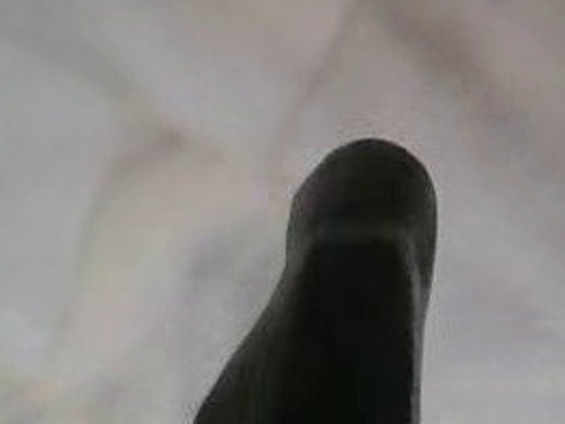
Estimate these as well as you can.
Input: Depth reading at pixel column 527, row 125?
Output: 23.4 inches or so.
Input: Depth reading at the pale tiled floor at column 13, row 190?
Output: 29.3 inches or so.
Input: Depth reading at pixel column 533, row 156?
Output: 23.4 inches or so.
Input: Depth reading at pixel column 402, row 35?
Output: 24.2 inches or so.
